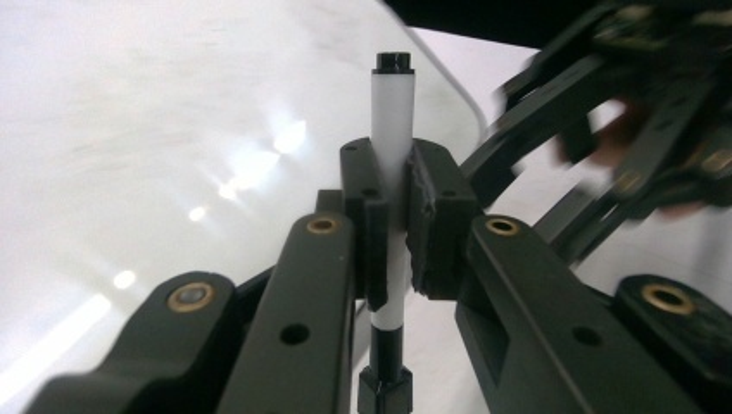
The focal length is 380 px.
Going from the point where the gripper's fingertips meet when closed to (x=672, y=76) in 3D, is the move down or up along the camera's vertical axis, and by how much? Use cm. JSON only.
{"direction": "up", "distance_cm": 4.1}

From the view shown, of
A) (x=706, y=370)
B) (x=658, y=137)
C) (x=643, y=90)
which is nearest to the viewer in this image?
(x=706, y=370)

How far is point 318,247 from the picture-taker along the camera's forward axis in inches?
2.86

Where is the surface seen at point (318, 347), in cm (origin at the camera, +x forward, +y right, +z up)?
(5.2, -0.7, -1.9)

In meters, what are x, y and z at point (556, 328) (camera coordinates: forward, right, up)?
(0.054, 0.028, -0.018)

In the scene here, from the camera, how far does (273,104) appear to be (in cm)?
23.6

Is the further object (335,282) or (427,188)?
(427,188)

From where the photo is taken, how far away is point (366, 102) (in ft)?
0.880

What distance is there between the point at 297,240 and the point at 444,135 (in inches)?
9.40

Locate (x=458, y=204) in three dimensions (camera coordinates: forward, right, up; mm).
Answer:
(82, 20, 1)

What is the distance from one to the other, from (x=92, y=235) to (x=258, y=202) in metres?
0.079

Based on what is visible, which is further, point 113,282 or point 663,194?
point 113,282

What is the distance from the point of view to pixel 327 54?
0.265m

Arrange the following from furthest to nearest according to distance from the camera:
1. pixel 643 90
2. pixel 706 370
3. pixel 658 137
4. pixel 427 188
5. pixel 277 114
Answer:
pixel 277 114 > pixel 643 90 > pixel 658 137 > pixel 427 188 > pixel 706 370

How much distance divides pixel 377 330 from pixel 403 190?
0.044 m

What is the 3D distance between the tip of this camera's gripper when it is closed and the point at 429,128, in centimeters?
19.3

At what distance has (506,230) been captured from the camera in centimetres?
8.0

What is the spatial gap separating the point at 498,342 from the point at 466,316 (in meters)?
0.011

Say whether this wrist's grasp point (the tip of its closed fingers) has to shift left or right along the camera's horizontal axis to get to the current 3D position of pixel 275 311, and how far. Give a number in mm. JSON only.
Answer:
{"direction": "left", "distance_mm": 19}

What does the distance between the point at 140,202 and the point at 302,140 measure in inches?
3.84

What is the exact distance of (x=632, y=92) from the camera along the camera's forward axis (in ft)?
0.497

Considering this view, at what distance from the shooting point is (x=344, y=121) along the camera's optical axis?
0.839 ft

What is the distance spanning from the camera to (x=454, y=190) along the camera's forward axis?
0.085 metres

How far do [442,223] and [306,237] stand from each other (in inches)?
1.19

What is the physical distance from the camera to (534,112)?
0.159m

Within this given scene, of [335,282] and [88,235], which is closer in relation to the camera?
[335,282]

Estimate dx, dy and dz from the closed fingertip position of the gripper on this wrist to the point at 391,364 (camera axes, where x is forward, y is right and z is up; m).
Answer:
(0.009, 0.003, -0.054)
